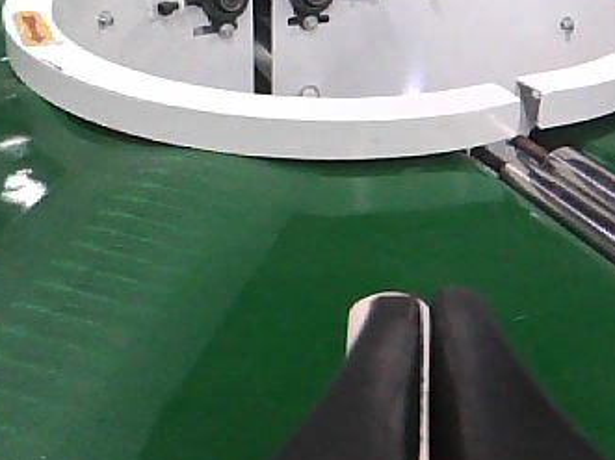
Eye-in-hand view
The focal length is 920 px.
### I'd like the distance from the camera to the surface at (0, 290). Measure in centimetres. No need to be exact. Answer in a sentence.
From the viewpoint of this photo, the surface at (0, 290) is 54 cm away.

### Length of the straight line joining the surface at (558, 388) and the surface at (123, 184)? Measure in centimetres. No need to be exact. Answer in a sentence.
Taking depth into account, the surface at (558, 388) and the surface at (123, 184) are 32 cm apart.

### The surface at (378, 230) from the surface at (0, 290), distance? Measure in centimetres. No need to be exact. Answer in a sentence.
The direct distance between the surface at (378, 230) and the surface at (0, 290) works out to 22 cm.

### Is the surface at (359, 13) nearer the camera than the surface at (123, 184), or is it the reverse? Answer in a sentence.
Of the surface at (359, 13) and the surface at (123, 184), the lower depth value goes to the surface at (123, 184).

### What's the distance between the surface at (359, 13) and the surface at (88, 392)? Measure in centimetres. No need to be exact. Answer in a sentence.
The segment joining the surface at (359, 13) and the surface at (88, 392) has a length of 81 cm.

